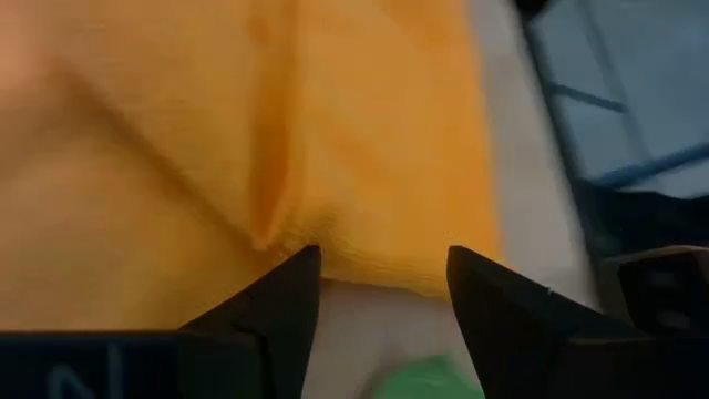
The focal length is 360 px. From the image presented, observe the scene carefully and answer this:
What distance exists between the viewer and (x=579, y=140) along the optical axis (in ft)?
5.380

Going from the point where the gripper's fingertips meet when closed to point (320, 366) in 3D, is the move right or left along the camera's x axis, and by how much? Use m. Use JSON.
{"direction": "left", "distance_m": 0.023}

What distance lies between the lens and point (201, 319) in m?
0.062

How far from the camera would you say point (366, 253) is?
0.126 m

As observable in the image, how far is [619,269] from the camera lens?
177 mm

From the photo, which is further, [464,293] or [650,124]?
[650,124]

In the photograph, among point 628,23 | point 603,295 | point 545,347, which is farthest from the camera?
point 628,23

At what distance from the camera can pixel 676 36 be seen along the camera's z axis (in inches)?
95.14

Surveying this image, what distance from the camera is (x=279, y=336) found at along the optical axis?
0.067 meters

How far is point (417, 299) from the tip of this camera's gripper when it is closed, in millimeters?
48

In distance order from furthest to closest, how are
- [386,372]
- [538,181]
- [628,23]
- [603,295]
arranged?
1. [628,23]
2. [538,181]
3. [603,295]
4. [386,372]

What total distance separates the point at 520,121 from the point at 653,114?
7.904 feet

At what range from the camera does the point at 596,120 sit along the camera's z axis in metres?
1.761

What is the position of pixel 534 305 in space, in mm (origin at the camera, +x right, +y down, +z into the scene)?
(34, 19, 68)

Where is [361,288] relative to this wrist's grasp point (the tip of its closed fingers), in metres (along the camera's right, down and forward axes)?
(-0.008, 0.015, 0.032)

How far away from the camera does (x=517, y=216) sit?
0.633 feet

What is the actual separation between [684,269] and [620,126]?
6.932 feet

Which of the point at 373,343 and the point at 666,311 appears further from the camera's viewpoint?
the point at 666,311

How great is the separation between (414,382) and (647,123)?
2453 millimetres

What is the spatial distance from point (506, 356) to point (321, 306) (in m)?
0.074

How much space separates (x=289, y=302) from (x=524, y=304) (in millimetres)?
46

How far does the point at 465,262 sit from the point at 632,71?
2675mm

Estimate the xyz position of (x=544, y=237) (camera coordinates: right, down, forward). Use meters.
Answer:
(0.102, 0.019, 0.195)

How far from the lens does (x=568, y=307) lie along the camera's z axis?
0.219ft

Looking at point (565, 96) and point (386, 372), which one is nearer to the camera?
point (386, 372)

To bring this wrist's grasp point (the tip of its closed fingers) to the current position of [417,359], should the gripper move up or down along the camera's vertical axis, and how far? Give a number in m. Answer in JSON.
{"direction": "down", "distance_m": 0.042}

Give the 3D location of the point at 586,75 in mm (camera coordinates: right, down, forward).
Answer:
(1203, -665, 1863)
